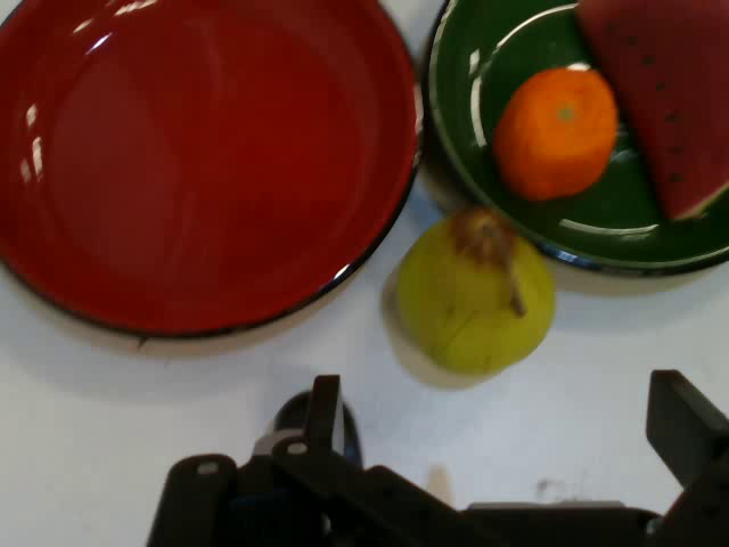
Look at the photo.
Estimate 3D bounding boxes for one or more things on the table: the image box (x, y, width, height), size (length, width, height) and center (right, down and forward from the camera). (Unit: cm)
1. yellow-green pear: [396, 209, 160, 165], [7.3, 5.8, 9.2], [5.0, 1.7, 33.1] cm

